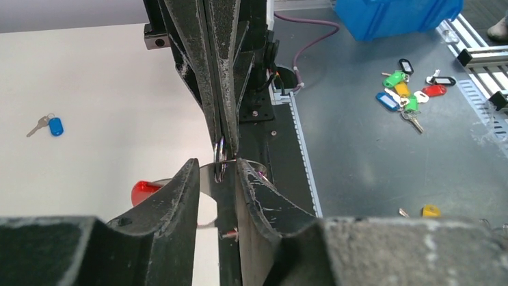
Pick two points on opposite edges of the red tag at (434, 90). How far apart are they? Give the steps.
Real size ≈ 4.8 cm
Opposite edges: (423, 92), (446, 89)
Apparent size = √((446 - 423)² + (92 - 89)²) = 23 px
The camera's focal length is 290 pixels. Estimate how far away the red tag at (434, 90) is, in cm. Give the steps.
Distance from the camera = focal length × real size / apparent size = 290 × 4.8 / 23 = 60.5 cm
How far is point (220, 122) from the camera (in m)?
0.140
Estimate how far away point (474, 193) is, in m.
0.462
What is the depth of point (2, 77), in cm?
67.4
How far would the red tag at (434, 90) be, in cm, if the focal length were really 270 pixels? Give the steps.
Distance from the camera = focal length × real size / apparent size = 270 × 4.8 / 23 = 56.3 cm
